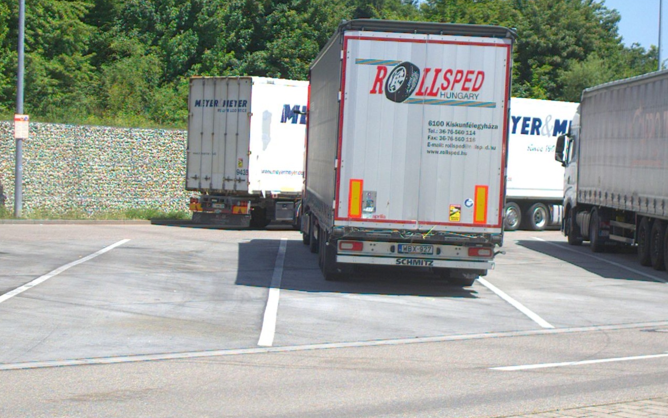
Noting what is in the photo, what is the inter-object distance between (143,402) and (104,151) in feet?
124

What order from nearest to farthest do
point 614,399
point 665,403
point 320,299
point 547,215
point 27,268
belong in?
point 665,403
point 614,399
point 320,299
point 27,268
point 547,215

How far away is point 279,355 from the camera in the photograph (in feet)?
58.2

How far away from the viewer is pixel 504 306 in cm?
2550

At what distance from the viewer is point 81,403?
13257 mm

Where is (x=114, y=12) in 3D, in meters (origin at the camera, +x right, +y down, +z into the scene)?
(-6.78, -6.02, 55.72)

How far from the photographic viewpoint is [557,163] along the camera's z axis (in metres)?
56.2

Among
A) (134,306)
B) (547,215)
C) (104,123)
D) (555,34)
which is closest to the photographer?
(134,306)

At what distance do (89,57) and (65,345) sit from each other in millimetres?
35736

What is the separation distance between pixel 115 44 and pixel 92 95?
102 inches

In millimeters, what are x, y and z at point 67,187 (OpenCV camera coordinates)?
(-7323, -590, 49520)

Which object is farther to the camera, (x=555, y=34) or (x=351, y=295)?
(x=555, y=34)

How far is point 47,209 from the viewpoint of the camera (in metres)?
48.8

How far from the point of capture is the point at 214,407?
42.6 ft

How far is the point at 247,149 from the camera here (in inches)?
1883

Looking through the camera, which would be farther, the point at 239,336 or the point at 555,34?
the point at 555,34

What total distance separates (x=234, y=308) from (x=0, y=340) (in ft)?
17.4

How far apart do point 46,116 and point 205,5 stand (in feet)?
36.4

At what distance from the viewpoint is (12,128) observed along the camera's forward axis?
159 ft

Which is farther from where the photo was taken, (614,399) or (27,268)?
(27,268)

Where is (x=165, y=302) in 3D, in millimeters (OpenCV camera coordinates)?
(-2209, 1218, 23623)

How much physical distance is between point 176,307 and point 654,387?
9323 millimetres

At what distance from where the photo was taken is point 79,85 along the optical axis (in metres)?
53.4
